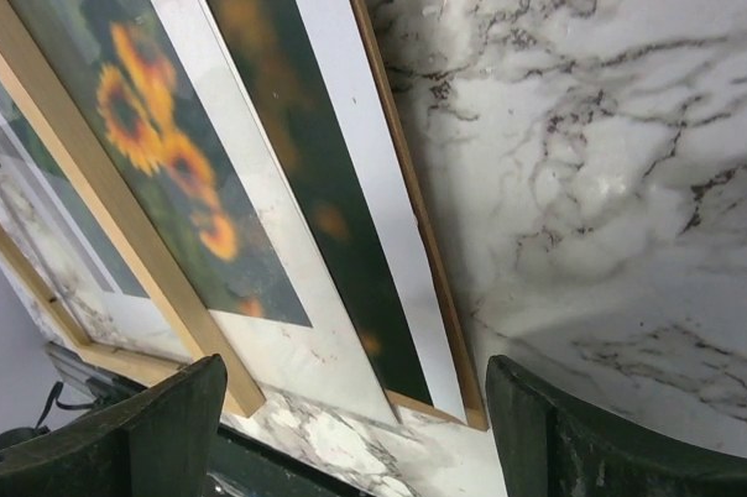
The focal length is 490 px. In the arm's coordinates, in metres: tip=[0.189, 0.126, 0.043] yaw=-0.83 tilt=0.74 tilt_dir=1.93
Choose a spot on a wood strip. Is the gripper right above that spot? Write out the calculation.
Wood strip: pixel (4, 42)
Where the gripper would land: (400, 326)
Gap right in the picture ≈ -0.184 m
Gap up in the picture ≈ 0.077 m
Picture right, in the arm's axes = (cos(yaw), sin(yaw)) = (cos(-0.83), sin(-0.83)) = (0.675, -0.738)
Picture up, in the arm's axes = (-sin(yaw), cos(yaw)) = (0.738, 0.675)
Move = gap right · picture right + gap up · picture up = -0.184 · (0.675, -0.738) + 0.077 · (0.738, 0.675) = (-0.067, 0.188) m
Target = tip + move = (0.189, 0.126) + (-0.067, 0.188) = (0.122, 0.314) m
Length of the move = √((-0.067)² + 0.188²) = 0.200 m
Lined up (within 0.02 m)? 0.200 ≥ 0.02, so no
